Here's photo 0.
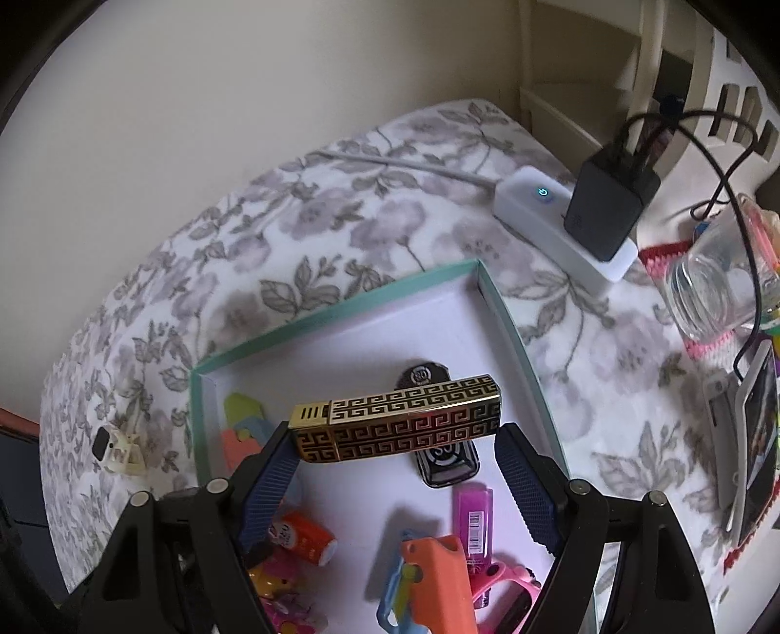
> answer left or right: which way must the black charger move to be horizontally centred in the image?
left
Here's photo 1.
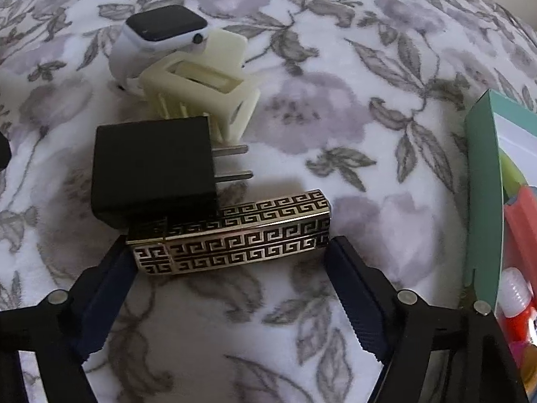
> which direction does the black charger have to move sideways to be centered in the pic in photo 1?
right
